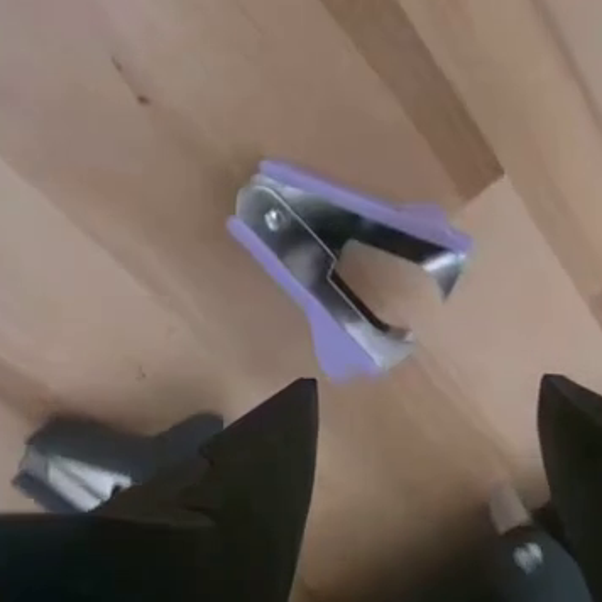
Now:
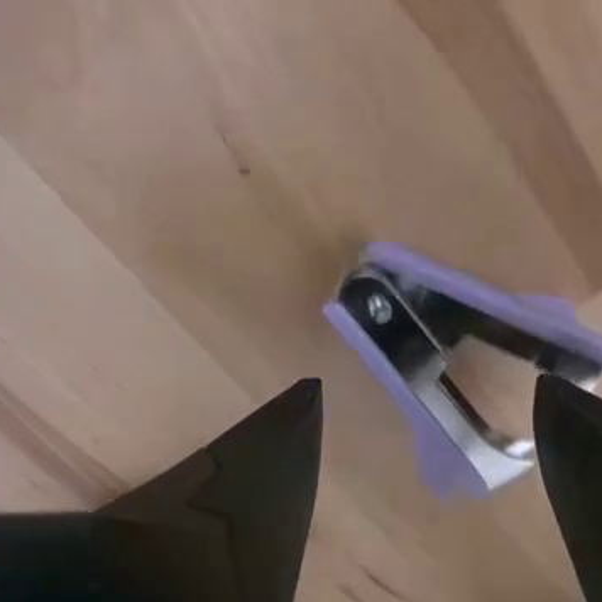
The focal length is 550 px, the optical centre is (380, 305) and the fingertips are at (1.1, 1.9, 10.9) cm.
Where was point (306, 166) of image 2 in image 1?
[200, 94]
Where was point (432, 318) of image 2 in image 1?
[320, 225]
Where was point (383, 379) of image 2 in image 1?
[280, 281]
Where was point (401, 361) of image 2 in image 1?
[296, 264]
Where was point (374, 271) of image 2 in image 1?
[266, 186]
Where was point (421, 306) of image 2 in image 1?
[310, 215]
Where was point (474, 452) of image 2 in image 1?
[367, 341]
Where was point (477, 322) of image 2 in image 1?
[360, 227]
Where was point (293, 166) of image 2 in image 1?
[189, 97]
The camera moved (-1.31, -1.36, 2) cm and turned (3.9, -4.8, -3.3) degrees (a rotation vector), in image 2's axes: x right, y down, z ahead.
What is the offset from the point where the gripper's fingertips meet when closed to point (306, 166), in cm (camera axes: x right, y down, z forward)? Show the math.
Same point in image 1: (200, 94)
Lens distortion: small
With the camera's turn undone = (200, 94) rotated by (-3.9, 4.8, 3.3) degrees = (264, 132)
Shift in x = 264 − 306 = -42 px
Pixels from centre = 264 − 380 = -116 px
Depth = (focal length × move right − pixels from centre × move ahead) ÷ shift = (550 × (-1.31) − (-116) × 2) ÷ (-42) = (-720.5 − (-232)) ÷ (-42) = -488.5 ÷ (-42) = 11.6 cm
Right of the camera = (x − centre x) × depth ÷ focal length = (306 − 380) × 11.6 ÷ 550 = -1.6 cm
Down from the camera = (y − centre y) × depth ÷ focal length = (166 − 305) × 11.6 ÷ 550 = -2.9 cm
Offset = (right, down, depth) − fingertips = (-1.6, -2.9, 11.6) − (1.1, 1.9, 10.9) = (-2.7, -4.8, 0.7) cm
If I closed now, would that point be between the fingertips? no
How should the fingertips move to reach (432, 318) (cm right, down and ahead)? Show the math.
Same point in image 1: (320, 225)
Lens distortion: small
With the camera's turn undone = (320, 225) rotated by (-3.9, 4.8, 3.3) degrees = (370, 261)
Shift in x = 370 − 432 = -62 px
Pixels from centre = 370 − 380 = -10 px
Depth = (focal length × move right − pixels from centre × move ahead) ÷ shift = (550 × (-1.31) − (-10) × 2) ÷ (-62) = (-720.5 − (-20)) ÷ (-62) = -700.5 ÷ (-62) = 11.3 cm
Right of the camera = (x − centre x) × depth ÷ focal length = (432 − 380) × 11.3 ÷ 550 = 1.1 cm
Down from the camera = (y − centre y) × depth ÷ focal length = (318 − 305) × 11.3 ÷ 550 = 0.3 cm
Offset = (right, down, depth) − fingertips = (1.1, 0.3, 11.3) − (1.1, 1.9, 10.9) = (0.0, -1.6, 0.4) cm
If I closed now, would that point be between the fingertips? maybe
